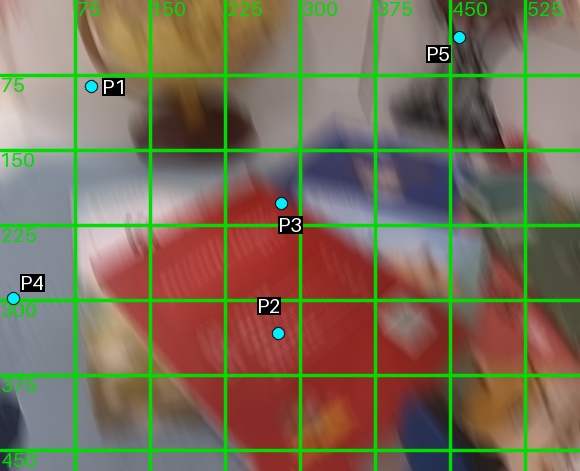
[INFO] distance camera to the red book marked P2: 280 mm.
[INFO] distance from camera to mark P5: 491 mm.
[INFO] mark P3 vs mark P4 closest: Mark P4.
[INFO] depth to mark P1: 553 mm.
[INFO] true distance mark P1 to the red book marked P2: 461 mm.
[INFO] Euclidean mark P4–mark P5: 545 mm.
